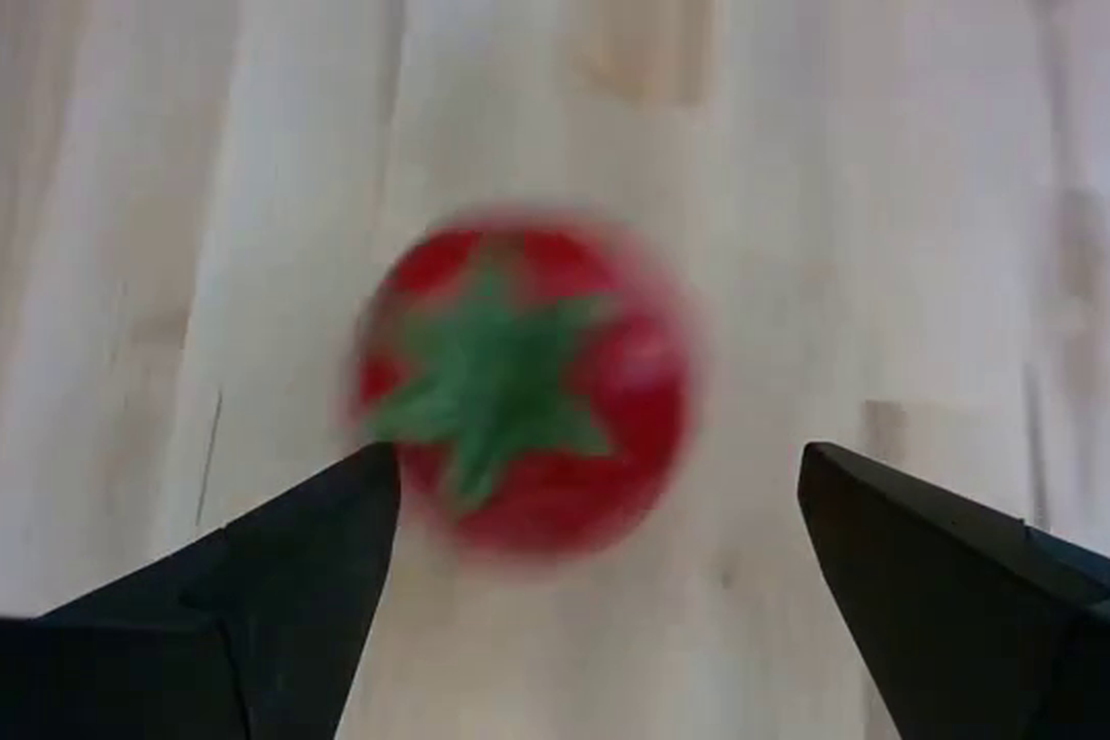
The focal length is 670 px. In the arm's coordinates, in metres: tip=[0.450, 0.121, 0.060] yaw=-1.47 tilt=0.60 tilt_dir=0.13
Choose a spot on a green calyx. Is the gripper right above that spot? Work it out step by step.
Green calyx: at (486, 401)
Going straight down, the gripper lands at: (616, 484)
Gap right in the image ≈ -0.022 m
Gap up in the image ≈ 0.013 m
Image right, in the arm's axes = (cos(yaw), sin(yaw)) = (cos(-1.47), sin(-1.47)) = (0.101, -0.995)
Image up, in the arm's axes = (-sin(yaw), cos(yaw)) = (0.995, 0.101)
Move = gap right × image right + gap up × image up = -0.022 × (0.101, -0.995) + 0.013 × (0.995, 0.101) = (0.011, 0.023) m
Target = tip + move = (0.450, 0.121) + (0.011, 0.023) = (0.461, 0.144) m
Distance to move = √(0.011² + 0.023²) = 0.025 m
Lined up (within 0.02 m)? 0.025 ≥ 0.02, so no
